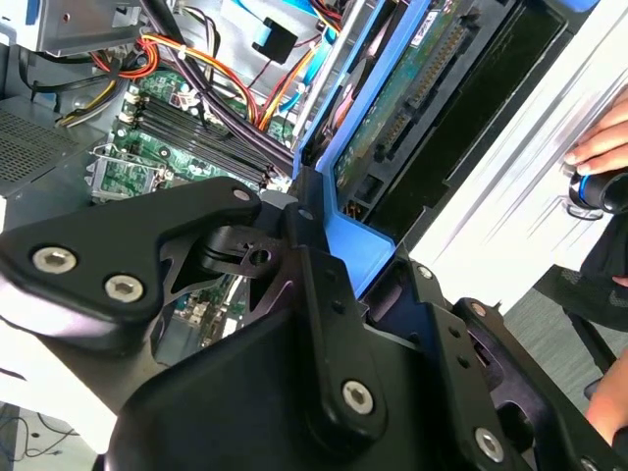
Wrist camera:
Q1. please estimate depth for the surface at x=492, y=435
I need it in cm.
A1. 6.9cm

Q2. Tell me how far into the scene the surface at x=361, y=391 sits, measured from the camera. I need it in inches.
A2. 2.6in

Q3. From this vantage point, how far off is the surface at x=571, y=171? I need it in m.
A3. 0.415m

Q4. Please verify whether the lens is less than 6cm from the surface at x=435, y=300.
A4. no

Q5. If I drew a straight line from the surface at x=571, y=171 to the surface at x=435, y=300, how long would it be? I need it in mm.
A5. 398mm

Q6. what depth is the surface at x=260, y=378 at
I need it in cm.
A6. 6.7cm

